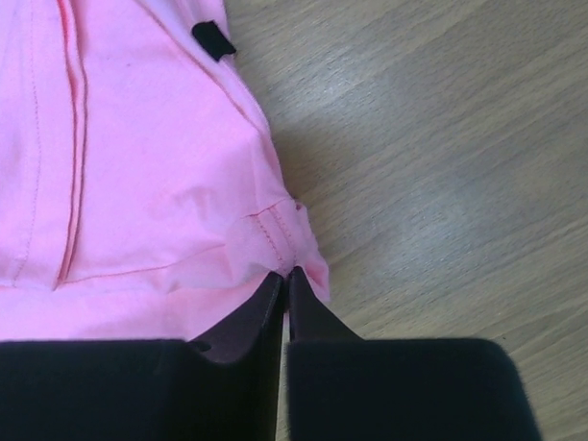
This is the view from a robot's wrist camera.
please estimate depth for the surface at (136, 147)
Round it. Around 18cm.
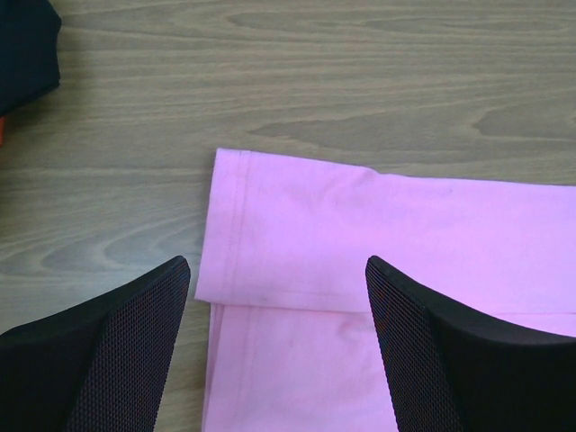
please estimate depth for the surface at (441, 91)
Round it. Around 30cm.
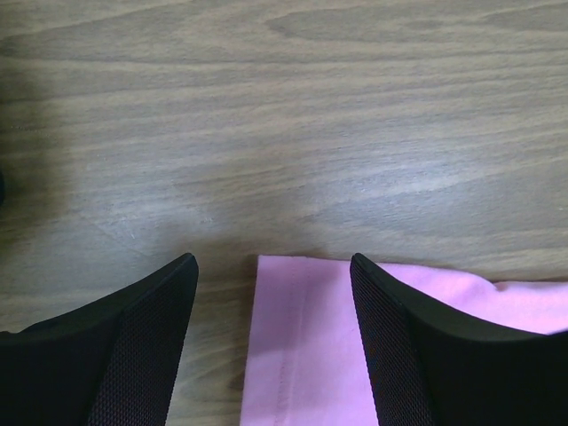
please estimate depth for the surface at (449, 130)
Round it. Around 18cm.
